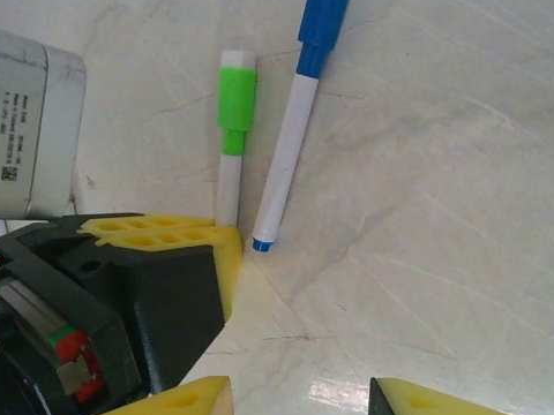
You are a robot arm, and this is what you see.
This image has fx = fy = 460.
Is the green cap at x=237, y=78 left of the claw? Reply YES or NO.
Answer:
YES
If the camera-carrying gripper advances 11 inches, do the fingertips stop short of the point even with the green cap at x=237, y=78? Reply YES or NO.
Answer:
NO
Gripper should avoid the green cap at x=237, y=78. Up or down in the image?
Answer:
down
